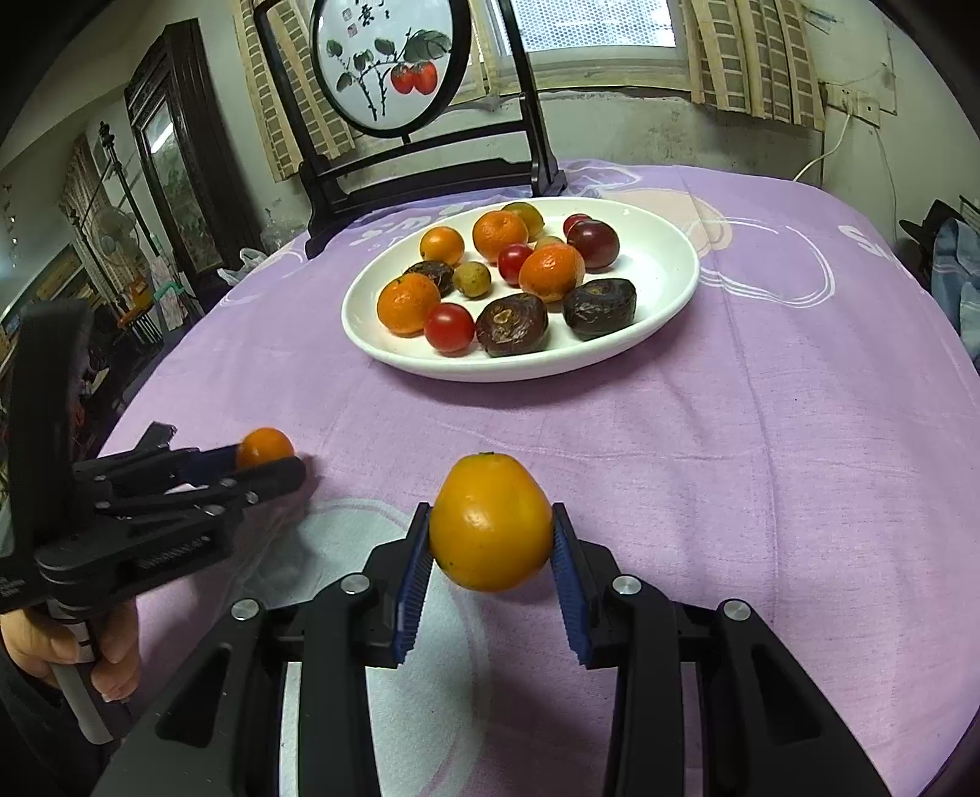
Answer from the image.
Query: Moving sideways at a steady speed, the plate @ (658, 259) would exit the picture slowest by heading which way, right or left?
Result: Left.
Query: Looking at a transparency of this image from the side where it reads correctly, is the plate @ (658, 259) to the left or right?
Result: Right.
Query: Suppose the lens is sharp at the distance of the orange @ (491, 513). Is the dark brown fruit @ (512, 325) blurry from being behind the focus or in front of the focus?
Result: Behind the focus.
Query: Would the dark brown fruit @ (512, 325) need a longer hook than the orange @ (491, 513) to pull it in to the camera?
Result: Yes.
